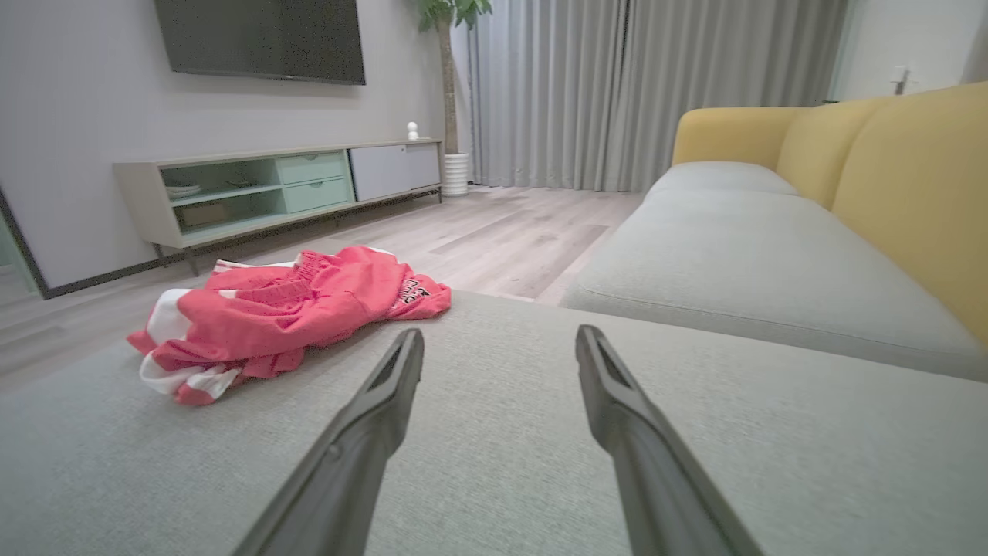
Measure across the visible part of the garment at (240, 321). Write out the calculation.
True size: about 28.1 cm
Opposite edges: (143, 359), (397, 261)
Size in the image = sqrt((397 - 143)^2 + (359 - 261)^2) = 272 px
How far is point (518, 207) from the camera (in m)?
2.986
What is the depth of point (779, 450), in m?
0.241
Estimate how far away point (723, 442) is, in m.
0.247
